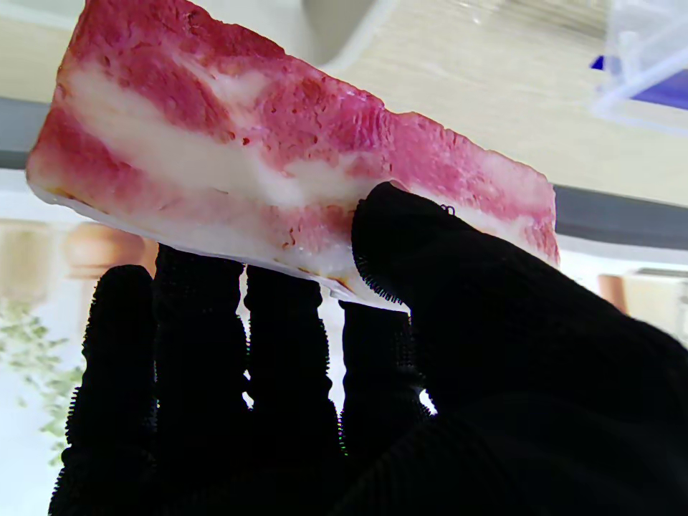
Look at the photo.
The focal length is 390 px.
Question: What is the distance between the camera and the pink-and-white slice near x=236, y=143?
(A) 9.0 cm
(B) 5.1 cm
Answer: (A)

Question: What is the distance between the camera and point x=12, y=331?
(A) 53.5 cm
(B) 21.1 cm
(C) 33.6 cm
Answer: (C)

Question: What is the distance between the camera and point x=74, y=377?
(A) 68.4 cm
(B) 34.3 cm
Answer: (B)

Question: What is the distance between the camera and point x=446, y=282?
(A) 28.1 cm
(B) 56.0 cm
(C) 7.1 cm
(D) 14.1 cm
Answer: (C)

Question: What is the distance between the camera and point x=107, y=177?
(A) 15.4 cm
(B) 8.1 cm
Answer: (B)

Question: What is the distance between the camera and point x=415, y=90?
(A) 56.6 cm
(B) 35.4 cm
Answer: (B)

